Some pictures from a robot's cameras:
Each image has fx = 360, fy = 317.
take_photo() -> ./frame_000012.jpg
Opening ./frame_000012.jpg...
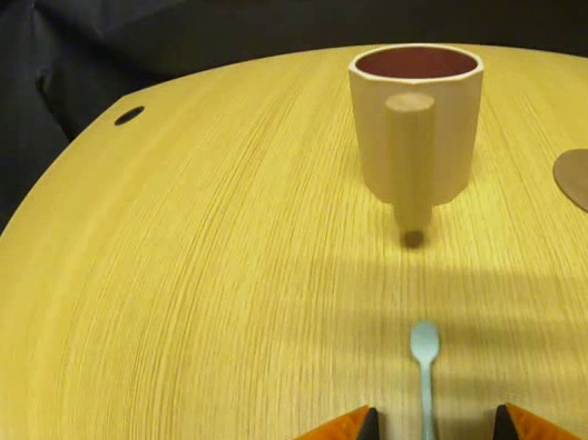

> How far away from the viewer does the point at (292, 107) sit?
345mm or so.
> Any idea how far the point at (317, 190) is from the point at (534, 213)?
The distance is about 142mm.
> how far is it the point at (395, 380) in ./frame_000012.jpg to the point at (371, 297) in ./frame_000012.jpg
Roughly 50mm.
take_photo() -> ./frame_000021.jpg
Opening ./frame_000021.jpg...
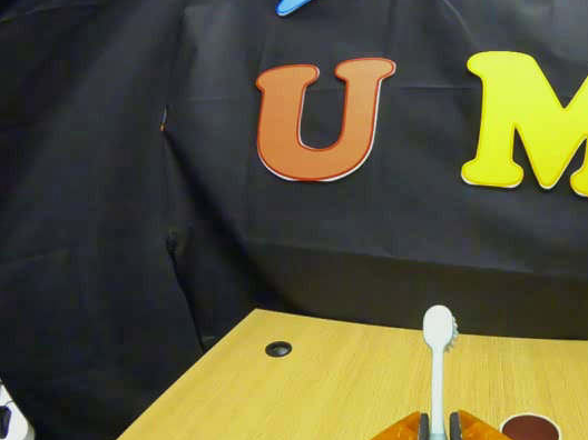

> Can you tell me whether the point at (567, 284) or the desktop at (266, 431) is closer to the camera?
The desktop at (266, 431) is nearer the lens.
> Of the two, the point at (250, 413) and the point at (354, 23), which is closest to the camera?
The nearer one is the point at (250, 413).
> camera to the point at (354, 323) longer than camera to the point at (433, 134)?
yes
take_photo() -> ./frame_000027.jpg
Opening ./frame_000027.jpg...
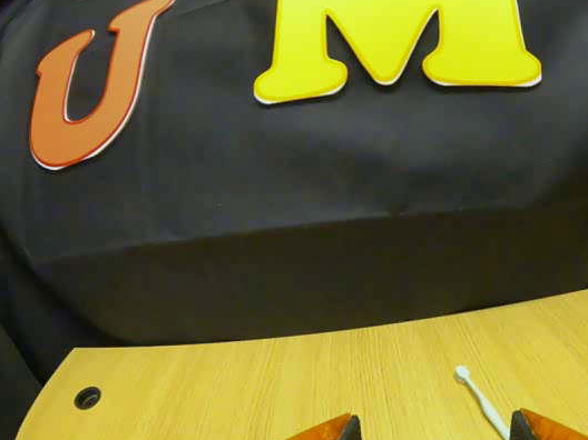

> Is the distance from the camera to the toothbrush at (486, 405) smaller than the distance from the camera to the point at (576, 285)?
yes
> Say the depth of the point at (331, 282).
The depth is 408mm.
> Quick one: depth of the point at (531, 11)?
298mm.
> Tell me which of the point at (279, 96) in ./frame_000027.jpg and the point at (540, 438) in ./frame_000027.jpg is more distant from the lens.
The point at (279, 96) in ./frame_000027.jpg is farther.
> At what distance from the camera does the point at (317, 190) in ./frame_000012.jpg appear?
About 242mm from the camera.
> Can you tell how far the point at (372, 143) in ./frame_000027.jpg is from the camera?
Maybe 375mm.
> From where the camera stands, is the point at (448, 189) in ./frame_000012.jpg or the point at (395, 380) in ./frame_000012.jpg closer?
Pretty sure it's the point at (395, 380) in ./frame_000012.jpg.
